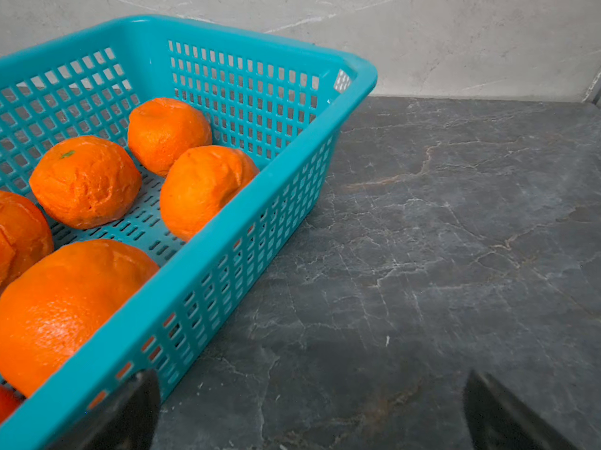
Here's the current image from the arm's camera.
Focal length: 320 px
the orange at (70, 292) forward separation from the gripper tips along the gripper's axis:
5.1 cm
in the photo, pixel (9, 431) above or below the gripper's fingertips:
Below
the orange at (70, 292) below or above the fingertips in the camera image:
Above
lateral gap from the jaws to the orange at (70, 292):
Left: 11.6 cm
